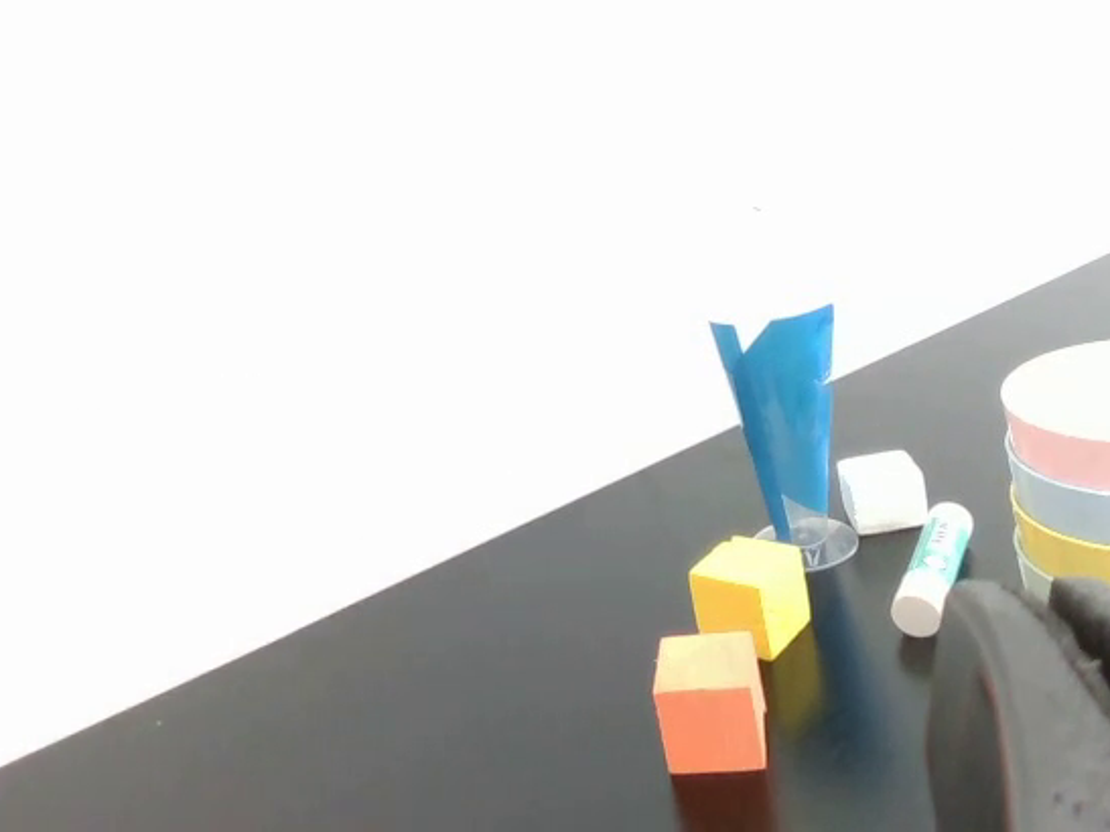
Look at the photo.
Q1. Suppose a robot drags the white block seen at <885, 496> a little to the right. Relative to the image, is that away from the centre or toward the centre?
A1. away from the centre

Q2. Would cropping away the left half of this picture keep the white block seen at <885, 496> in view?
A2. yes

